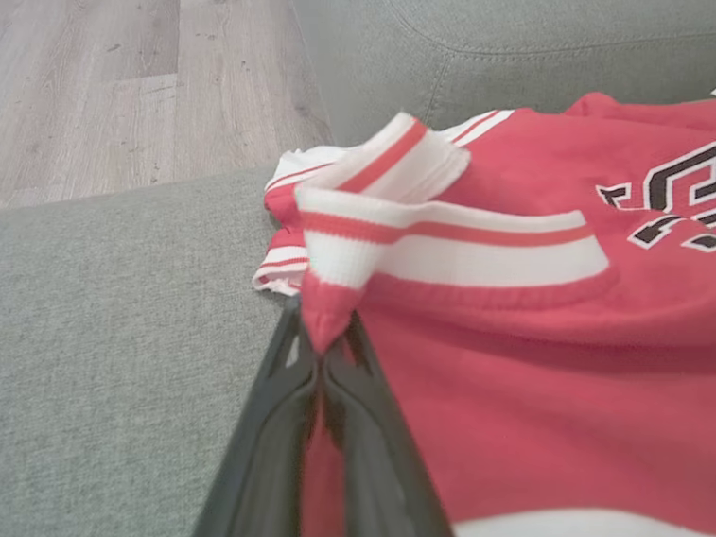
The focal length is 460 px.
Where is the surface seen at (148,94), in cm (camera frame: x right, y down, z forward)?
(-41.5, -34.8, 88.6)

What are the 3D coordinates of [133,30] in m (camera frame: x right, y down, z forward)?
(-0.525, -0.561, 1.040)

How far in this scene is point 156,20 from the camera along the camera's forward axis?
42.08 inches

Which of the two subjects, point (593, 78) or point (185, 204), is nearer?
point (185, 204)

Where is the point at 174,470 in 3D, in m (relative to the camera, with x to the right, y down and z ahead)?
(-0.057, 0.063, 0.139)

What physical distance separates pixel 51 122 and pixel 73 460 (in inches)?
35.79

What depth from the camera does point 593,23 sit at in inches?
15.75

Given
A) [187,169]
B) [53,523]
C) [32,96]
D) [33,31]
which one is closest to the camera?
[53,523]

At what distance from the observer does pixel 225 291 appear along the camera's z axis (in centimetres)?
18.2

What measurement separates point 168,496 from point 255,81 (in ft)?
3.004

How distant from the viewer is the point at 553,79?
15.89 inches

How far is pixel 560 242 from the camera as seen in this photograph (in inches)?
5.99

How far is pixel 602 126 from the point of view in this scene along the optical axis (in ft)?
0.750

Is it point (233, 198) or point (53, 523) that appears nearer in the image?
point (53, 523)

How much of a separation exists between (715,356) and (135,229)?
221mm

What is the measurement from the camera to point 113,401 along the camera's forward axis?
0.153m

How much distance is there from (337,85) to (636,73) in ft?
0.962

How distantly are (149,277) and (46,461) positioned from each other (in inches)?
3.03

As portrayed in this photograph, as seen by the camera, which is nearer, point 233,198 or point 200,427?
point 200,427

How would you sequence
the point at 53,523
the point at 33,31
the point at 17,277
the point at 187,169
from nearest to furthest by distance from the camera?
the point at 53,523 → the point at 17,277 → the point at 187,169 → the point at 33,31

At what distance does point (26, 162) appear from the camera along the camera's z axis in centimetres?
76.1

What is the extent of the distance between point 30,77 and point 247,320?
1.078 m

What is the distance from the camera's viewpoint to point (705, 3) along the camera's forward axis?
0.421 meters
